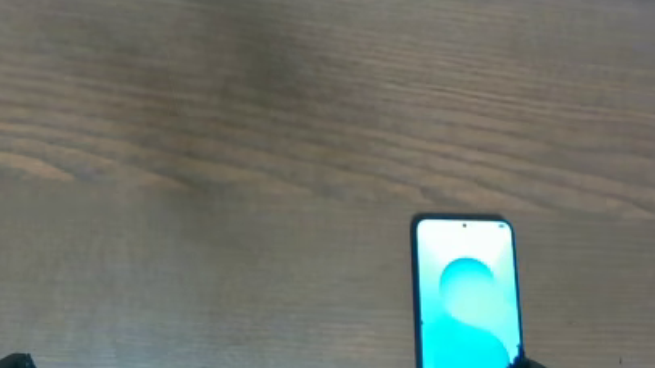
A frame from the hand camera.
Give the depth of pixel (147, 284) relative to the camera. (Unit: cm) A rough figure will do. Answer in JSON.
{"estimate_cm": 32}

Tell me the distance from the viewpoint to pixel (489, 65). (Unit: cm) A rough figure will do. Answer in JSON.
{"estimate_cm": 43}

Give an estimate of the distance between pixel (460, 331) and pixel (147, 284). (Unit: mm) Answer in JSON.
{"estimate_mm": 211}

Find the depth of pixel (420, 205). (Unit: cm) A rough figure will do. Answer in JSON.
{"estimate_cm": 39}

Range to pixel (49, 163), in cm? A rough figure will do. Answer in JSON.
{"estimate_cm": 32}

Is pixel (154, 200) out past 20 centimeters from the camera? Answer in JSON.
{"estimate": true}

